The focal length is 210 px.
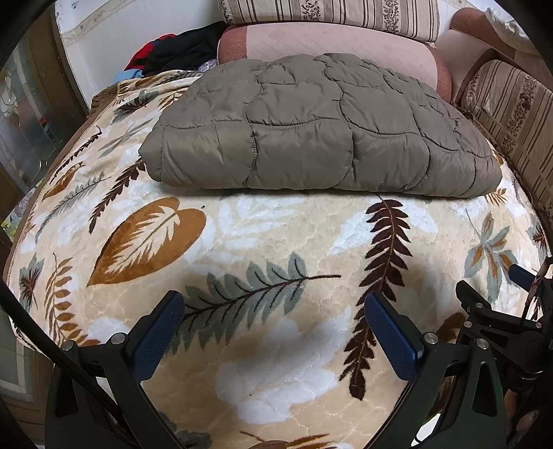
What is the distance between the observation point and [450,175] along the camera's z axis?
0.19 meters

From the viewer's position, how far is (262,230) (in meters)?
0.23

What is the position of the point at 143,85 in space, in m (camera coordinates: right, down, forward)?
(-0.452, -0.502, 0.498)

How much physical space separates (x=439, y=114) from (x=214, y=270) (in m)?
0.40

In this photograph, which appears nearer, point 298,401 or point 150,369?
point 150,369

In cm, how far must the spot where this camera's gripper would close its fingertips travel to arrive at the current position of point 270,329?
6.4

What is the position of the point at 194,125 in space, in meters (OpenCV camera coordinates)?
(-0.083, -0.109, 0.188)

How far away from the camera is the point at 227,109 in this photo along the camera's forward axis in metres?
0.19

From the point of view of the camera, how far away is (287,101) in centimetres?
18.9

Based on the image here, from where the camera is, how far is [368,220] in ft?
0.76

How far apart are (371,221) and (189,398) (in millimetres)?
266

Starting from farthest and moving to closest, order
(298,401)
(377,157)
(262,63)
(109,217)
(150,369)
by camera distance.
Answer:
(262,63), (109,217), (377,157), (298,401), (150,369)

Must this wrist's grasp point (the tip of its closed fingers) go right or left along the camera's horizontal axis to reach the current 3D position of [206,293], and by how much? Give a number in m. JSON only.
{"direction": "left", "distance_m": 0.065}

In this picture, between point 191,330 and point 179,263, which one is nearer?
point 191,330

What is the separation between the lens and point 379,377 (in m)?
0.14

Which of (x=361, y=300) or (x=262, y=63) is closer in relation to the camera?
(x=361, y=300)

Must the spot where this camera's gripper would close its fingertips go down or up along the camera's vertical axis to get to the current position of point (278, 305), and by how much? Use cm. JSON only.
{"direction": "down", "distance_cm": 3.1}

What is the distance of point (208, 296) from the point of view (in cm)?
18.7

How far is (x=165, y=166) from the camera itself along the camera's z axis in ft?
0.64

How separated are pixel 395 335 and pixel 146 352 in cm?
10.5

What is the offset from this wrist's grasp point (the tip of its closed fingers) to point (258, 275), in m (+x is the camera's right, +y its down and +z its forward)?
(-0.015, 0.007, 0.067)

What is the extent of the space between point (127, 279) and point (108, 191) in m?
0.19

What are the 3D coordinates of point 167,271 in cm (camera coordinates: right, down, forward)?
(-11.4, 4.2, 20.1)

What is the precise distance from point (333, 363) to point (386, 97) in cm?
29.5

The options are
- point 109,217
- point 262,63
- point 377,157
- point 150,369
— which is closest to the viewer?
point 150,369

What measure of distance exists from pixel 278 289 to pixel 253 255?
44mm

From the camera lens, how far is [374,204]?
9.67 inches
